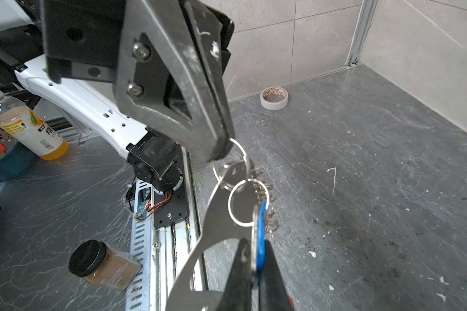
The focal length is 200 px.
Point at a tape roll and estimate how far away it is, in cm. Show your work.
Position in the image: (273, 97)
Edges: (260, 98), (287, 98)
Apparent size = 287 − 260 = 27 px
Actual size ≈ 9.1 cm
Distance from the camera = focal length × actual size ÷ apparent size = 200 × 9.1 ÷ 27 = 67.4 cm
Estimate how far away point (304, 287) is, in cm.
32.8
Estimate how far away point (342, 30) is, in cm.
74.4
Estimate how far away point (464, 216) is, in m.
0.381
